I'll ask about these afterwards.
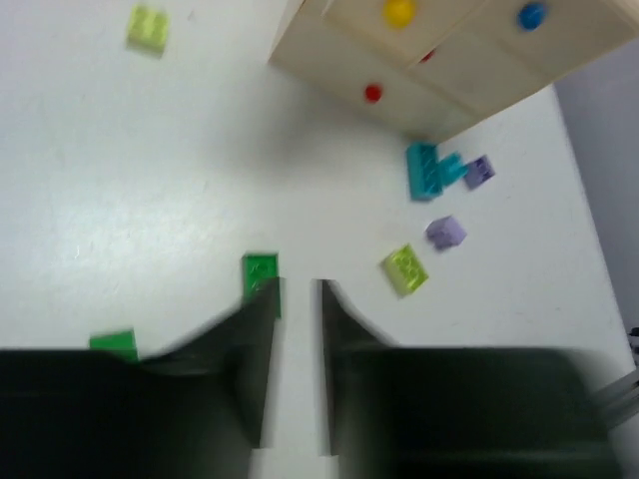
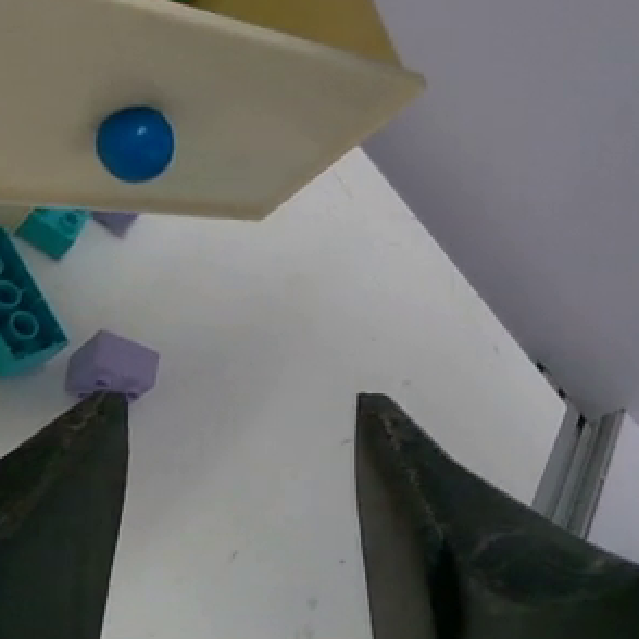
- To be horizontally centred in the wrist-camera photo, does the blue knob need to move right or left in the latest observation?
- right
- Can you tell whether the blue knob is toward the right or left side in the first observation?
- right
